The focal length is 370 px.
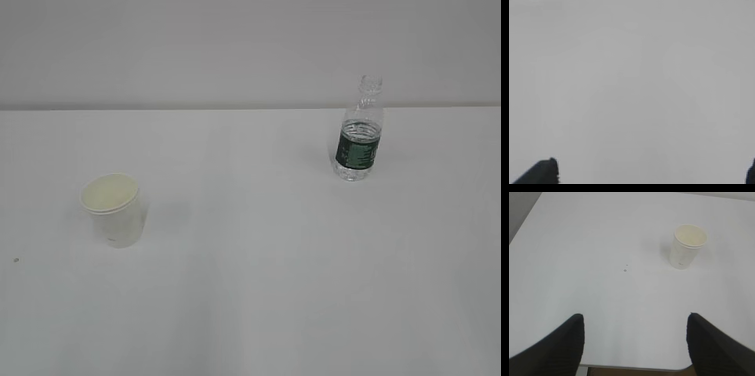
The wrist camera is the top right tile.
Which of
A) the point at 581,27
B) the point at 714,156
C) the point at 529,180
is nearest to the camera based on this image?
the point at 529,180

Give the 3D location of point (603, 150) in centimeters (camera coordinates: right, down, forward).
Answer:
(-2.8, 5.8, 37.0)

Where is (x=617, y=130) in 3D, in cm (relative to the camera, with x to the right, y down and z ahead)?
(-1.4, 4.0, 38.7)

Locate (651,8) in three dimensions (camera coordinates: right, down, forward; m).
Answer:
(0.028, -0.119, 0.531)

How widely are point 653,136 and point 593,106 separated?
0.250 ft

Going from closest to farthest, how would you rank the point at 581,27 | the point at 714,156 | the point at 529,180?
the point at 529,180 → the point at 714,156 → the point at 581,27

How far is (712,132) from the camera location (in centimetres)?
38.5

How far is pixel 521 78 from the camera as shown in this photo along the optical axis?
43.6cm

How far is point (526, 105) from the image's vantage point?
409 mm

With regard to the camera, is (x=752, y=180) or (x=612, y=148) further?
(x=612, y=148)

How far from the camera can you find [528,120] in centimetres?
39.6

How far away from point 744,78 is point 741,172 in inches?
5.13

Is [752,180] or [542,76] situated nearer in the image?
[752,180]

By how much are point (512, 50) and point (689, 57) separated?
0.721ft

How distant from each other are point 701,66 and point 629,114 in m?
0.117

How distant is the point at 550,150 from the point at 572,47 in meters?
0.156

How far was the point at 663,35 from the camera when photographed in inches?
19.40

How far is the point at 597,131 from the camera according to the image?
386 millimetres

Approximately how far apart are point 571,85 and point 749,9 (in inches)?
11.11

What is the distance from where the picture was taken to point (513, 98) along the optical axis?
417 millimetres

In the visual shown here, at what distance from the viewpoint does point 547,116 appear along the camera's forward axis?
40.0 cm

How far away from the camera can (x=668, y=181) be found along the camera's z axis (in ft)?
1.138
